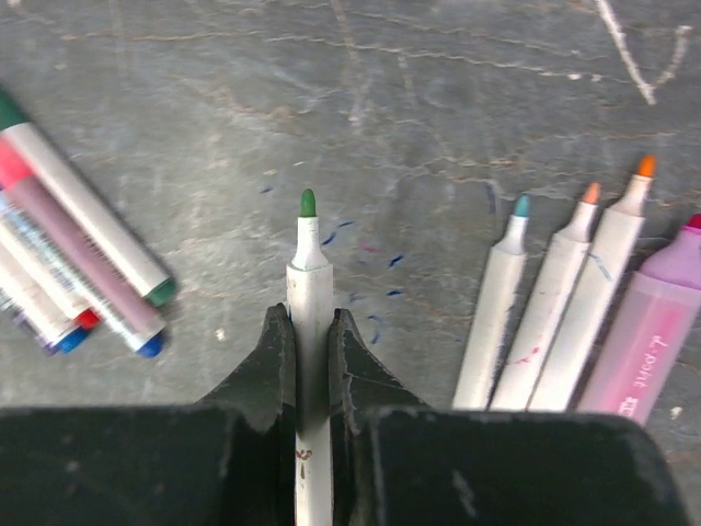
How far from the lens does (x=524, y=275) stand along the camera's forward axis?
187 mm

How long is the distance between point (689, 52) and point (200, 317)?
206mm

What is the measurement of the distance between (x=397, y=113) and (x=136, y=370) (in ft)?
0.531

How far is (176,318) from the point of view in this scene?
0.206 meters

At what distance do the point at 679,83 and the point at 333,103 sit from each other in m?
0.118

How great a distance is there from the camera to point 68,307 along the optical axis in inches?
7.79

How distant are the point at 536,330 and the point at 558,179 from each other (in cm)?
5.7

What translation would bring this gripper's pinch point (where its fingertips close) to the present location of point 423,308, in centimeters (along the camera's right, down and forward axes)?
(4.0, 0.1, 4.5)

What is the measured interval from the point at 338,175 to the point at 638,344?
126 mm

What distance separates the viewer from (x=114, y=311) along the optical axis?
7.71 inches

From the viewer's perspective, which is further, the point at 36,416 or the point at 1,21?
the point at 1,21

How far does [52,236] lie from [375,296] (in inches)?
5.35

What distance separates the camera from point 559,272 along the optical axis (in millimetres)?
179

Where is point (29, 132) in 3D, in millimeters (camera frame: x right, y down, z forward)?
(-131, -54, 185)

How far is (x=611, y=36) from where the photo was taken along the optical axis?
0.164 metres

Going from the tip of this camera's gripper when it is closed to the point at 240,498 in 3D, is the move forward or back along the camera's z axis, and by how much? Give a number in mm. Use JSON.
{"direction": "back", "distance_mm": 113}

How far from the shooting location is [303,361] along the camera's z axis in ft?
0.324

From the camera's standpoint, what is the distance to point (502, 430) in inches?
1.35

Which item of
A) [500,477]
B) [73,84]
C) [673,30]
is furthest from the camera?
[73,84]

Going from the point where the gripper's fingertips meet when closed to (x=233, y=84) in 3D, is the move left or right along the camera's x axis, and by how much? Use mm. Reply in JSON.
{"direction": "left", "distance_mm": 34}

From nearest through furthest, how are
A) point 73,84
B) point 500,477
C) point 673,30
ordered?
1. point 500,477
2. point 673,30
3. point 73,84

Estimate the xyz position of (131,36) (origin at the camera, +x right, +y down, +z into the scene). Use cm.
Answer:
(-8.4, -8.7, 17.6)

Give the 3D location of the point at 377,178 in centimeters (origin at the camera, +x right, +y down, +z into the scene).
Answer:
(1.0, -3.2, 18.3)

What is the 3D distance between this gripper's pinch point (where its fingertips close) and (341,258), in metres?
0.047

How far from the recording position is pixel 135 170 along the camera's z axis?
0.190 metres

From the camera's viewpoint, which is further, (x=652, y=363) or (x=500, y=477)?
(x=652, y=363)
